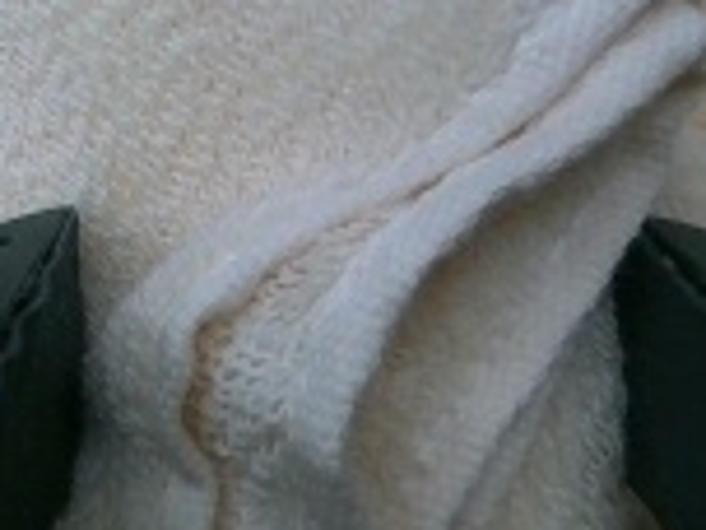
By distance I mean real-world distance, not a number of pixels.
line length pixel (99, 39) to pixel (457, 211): 4 cm.
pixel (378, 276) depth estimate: 8 cm.
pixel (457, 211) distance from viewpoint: 8 cm.
